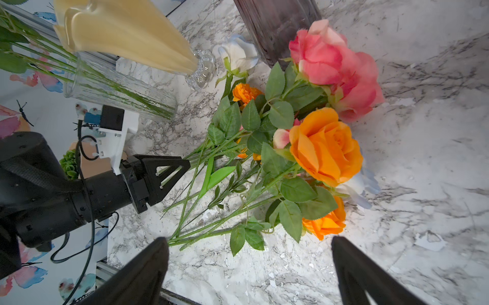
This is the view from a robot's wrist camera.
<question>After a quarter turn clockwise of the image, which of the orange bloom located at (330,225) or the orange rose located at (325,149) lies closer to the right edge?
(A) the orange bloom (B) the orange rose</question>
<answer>(B) the orange rose</answer>
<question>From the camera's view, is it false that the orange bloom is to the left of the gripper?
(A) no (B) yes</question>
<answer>(B) yes</answer>
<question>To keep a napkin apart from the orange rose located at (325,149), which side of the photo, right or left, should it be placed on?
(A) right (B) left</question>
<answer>(B) left</answer>
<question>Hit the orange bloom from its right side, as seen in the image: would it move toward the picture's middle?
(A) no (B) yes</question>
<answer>(B) yes</answer>
